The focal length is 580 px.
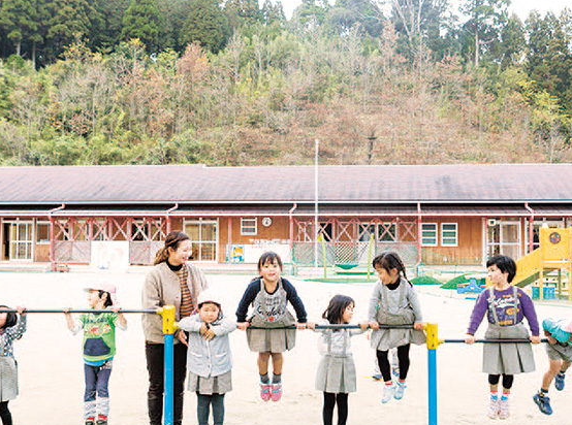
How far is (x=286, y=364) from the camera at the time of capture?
7.16 meters

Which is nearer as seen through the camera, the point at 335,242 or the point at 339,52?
the point at 335,242

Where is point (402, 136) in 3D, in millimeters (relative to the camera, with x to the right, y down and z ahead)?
(10317, -6720, 51313)

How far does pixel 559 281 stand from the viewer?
14902 millimetres

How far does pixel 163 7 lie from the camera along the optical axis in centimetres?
7415

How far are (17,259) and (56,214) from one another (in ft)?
12.3

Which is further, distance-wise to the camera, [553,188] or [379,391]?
[553,188]

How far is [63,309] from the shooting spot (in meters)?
4.22

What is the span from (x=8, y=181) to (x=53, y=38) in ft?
142

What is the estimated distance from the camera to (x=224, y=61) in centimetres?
6102

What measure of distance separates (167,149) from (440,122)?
79.8 ft

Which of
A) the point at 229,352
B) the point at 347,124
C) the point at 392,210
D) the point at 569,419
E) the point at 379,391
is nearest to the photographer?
the point at 229,352

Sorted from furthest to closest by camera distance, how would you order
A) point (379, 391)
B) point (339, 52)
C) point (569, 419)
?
point (339, 52) → point (379, 391) → point (569, 419)

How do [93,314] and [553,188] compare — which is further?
[553,188]

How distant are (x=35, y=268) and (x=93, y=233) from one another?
300cm

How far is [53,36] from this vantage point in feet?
218

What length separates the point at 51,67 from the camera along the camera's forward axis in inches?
2361

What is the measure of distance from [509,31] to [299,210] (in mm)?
55109

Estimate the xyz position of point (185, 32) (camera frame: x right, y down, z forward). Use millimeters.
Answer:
(-12005, -21476, 69812)

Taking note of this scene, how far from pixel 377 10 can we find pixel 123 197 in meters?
60.1

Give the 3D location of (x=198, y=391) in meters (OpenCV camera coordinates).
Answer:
(-0.61, 1.24, 3.96)

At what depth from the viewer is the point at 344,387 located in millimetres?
4038

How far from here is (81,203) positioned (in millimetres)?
27424
